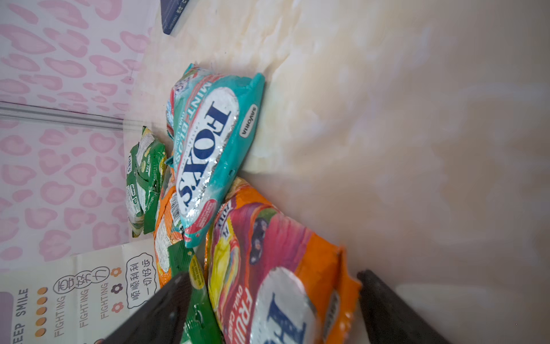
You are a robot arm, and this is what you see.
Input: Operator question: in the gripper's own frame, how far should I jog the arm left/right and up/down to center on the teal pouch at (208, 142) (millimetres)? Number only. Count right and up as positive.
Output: [-46, 42]
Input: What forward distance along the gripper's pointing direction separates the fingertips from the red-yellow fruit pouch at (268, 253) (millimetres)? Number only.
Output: 10
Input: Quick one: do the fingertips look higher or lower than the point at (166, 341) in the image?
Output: higher
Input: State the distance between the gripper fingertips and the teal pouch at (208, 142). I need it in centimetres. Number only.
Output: 9.7
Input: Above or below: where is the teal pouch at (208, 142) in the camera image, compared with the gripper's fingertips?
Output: above
